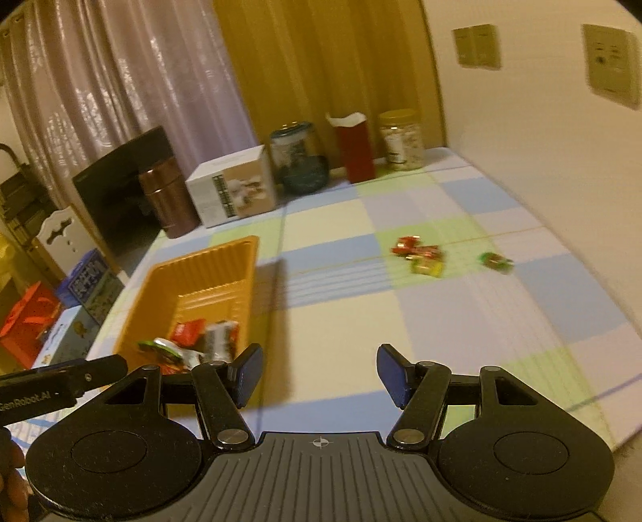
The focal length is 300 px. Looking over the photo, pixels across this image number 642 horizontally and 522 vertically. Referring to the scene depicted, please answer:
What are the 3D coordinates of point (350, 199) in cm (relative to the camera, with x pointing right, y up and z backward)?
(6.6, 17.0, -63.3)

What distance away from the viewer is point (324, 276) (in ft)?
1.50

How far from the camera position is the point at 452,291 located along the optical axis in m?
0.36

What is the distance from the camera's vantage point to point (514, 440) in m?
0.05

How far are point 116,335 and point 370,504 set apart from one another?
589 mm

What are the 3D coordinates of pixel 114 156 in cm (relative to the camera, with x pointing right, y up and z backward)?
(-67.2, 39.8, -76.0)

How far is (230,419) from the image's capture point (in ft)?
0.21

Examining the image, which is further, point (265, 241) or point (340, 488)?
point (265, 241)

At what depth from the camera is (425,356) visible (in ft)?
1.00

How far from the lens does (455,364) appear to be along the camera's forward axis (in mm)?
284

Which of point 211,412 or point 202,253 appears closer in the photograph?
point 211,412

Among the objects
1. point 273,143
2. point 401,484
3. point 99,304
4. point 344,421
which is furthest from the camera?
point 99,304

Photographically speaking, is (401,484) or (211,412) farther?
(211,412)

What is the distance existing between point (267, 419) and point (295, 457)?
27.4 centimetres

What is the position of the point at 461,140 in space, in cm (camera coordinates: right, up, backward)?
(36.5, 35.4, -65.5)

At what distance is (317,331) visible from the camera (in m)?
0.38

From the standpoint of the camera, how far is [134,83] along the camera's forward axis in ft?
3.93

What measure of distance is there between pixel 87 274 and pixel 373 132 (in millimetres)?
1036

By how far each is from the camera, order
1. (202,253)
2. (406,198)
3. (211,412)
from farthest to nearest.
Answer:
(406,198) > (202,253) > (211,412)

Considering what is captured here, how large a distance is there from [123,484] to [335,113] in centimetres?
81.0

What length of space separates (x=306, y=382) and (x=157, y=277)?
34.0 centimetres

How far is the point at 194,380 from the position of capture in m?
0.08

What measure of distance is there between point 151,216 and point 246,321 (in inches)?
31.92
